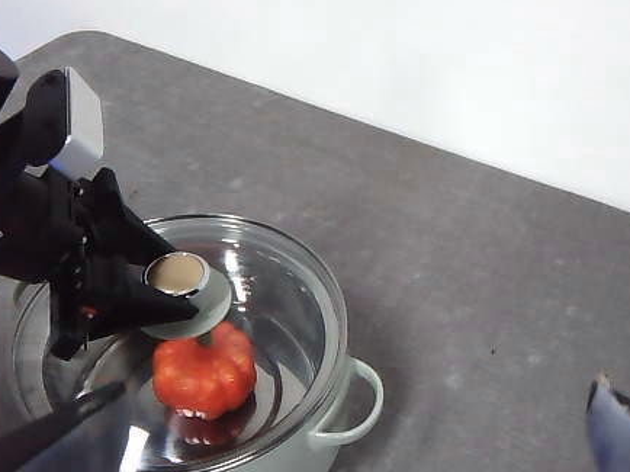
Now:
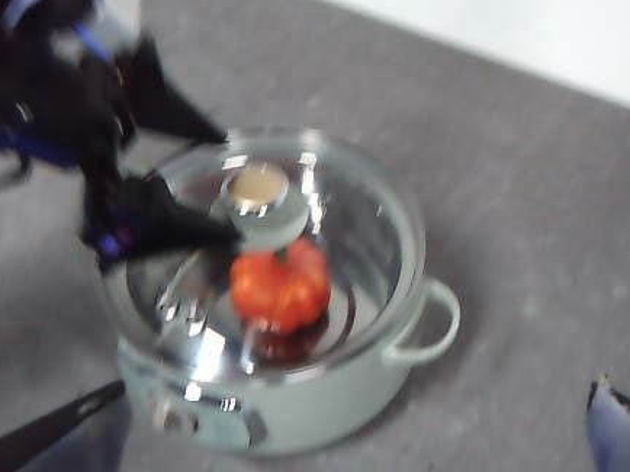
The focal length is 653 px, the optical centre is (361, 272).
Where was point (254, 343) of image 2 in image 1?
[178, 433]
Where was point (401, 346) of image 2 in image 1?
[329, 425]
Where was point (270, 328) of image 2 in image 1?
[195, 417]
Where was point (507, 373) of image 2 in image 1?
[433, 447]
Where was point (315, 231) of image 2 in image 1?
[239, 314]
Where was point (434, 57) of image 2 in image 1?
[353, 137]
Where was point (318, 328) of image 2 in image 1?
[244, 413]
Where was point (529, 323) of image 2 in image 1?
[452, 394]
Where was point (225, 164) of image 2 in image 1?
hidden
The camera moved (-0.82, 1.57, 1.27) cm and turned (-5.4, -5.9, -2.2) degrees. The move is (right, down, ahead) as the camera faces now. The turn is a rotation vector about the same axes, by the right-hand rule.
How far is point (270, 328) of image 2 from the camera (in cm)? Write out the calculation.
In image 1: (195, 417)
Lens distortion: small
With the camera's turn undone = (195, 417) rotated by (5.4, 5.9, 2.2) degrees = (263, 346)
Parallax in y = 346 − 328 = 18 px
Pixels from centre = 346 − 272 = 74 px
Depth = (focal length × move down − pixels from centre × move ahead) ÷ parallax = (653 × 1.57 − 74 × 1.27) ÷ 18 = (1025.21 − 93.98) ÷ 18 = 931.23 ÷ 18 = 51.7 cm
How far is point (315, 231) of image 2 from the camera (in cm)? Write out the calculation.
In image 1: (239, 314)
Lens distortion: small
With the camera's turn undone = (239, 314) rotated by (5.4, 5.9, 2.2) degrees = (307, 249)
Parallax in y = 249 − 231 = 18 px
Pixels from centre = 249 − 272 = -23 px
Depth = (focal length × move down − pixels from centre × move ahead) ÷ parallax = (653 × 1.57 − (-23) × 1.27) ÷ 18 = (1025.21 − (-29.21)) ÷ 18 = 1054.42 ÷ 18 = 58.6 cm
